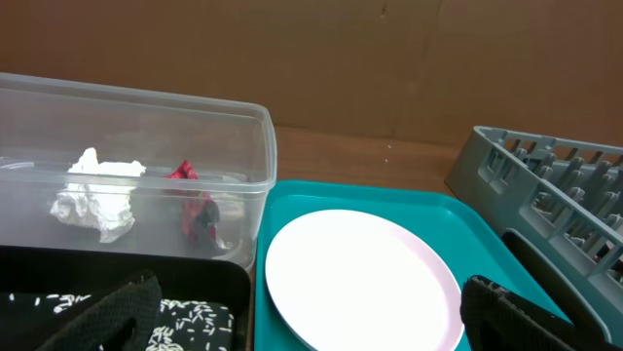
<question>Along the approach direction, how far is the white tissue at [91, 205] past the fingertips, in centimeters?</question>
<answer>Looks like 13.3 centimeters.</answer>
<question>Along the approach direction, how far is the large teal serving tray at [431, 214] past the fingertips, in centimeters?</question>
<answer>Looks like 30.5 centimeters.</answer>
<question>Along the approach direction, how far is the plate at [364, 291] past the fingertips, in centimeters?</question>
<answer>Looks like 14.9 centimeters.</answer>
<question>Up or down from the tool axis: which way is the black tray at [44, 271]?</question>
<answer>In the gripper's frame, pointing straight at the black tray at [44, 271] requires the gripper to move down.</answer>
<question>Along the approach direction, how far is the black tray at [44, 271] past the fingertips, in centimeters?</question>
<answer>Looks like 10.9 centimeters.</answer>
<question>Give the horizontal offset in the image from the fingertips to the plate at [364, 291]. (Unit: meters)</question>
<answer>0.049 meters right.</answer>
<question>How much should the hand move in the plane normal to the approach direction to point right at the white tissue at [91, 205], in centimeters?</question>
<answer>The sideways and vertical offset from the gripper's axis to the white tissue at [91, 205] is 16.7 centimeters left and 5.2 centimeters down.</answer>
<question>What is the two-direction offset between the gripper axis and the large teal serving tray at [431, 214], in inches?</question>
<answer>To center the large teal serving tray at [431, 214] on the tool axis, the gripper moves 6.6 inches right and 6.7 inches down.</answer>
